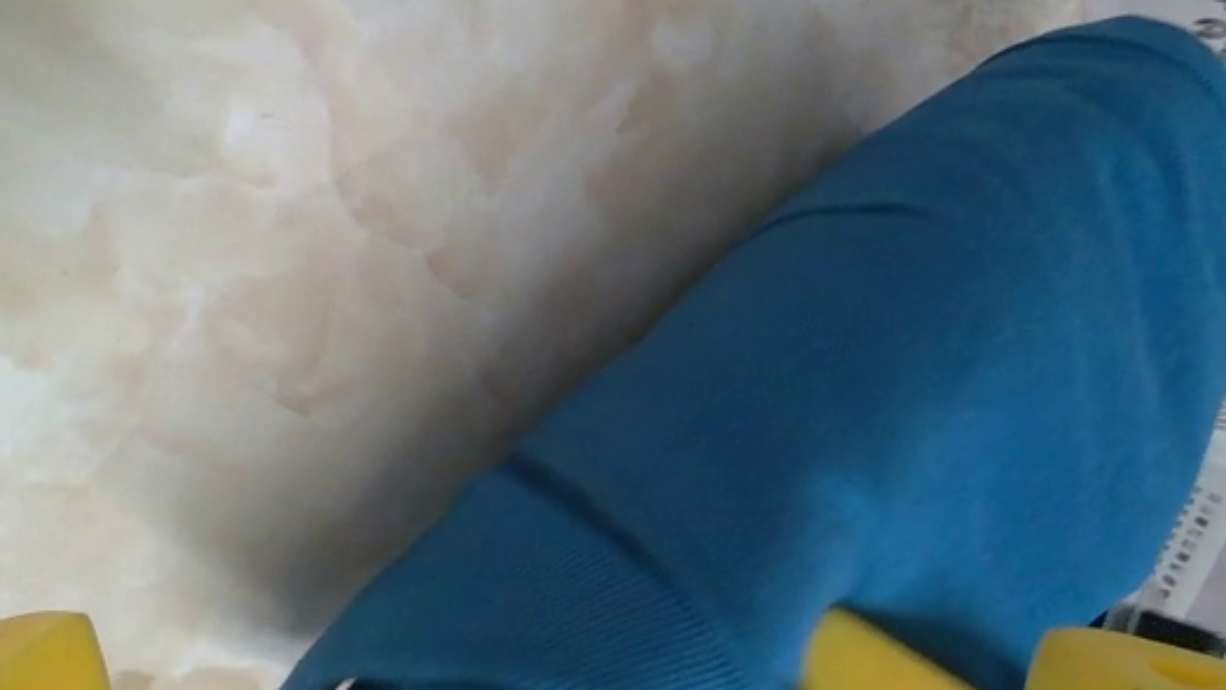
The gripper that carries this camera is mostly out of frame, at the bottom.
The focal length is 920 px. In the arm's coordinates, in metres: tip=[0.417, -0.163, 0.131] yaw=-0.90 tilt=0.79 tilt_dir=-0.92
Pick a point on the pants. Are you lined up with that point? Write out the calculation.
Pants: at (880, 394)
Where the gripper would land, going straight down: (117, 315)
Offset right in the image ≈ 0.106 m
Offset up in the image ≈ -0.021 m
Image right, in the arm's axes = (cos(yaw), sin(yaw)) = (cos(-0.90), sin(-0.90)) = (0.622, -0.783)
Image up, in the arm's axes = (-sin(yaw), cos(yaw)) = (0.783, 0.622)
Move = offset right * image right + offset up * image up = 0.106 * (0.622, -0.783) + (-0.021) * (0.783, 0.622) = (0.049, -0.096) m
New position = tip + move = (0.417, -0.163) + (0.049, -0.096) = (0.466, -0.259) m
Distance to move = sqrt(0.049^2 + (-0.096)^2) = 0.108 m
Lined up (within 0.02 m)? 0.108 >= 0.02, so no
